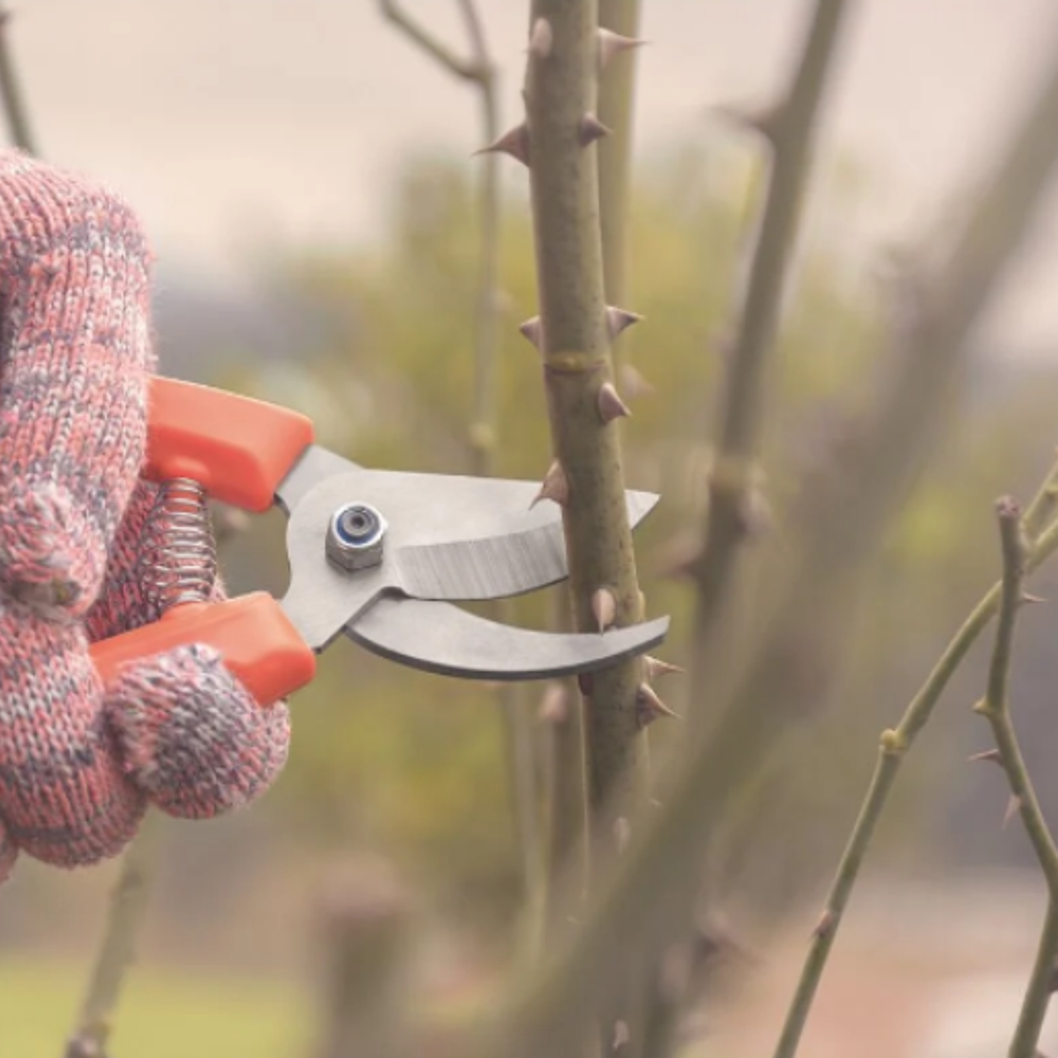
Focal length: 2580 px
Tell me how wide the metal spring at (182, 546) is. A rough figure will do.
Somewhere near 12 millimeters.
Please compute the straight-line distance between the metal spring at (182, 546) and the pruning shears at (231, 460). A rough figure will do.
The distance is about 20 millimeters.
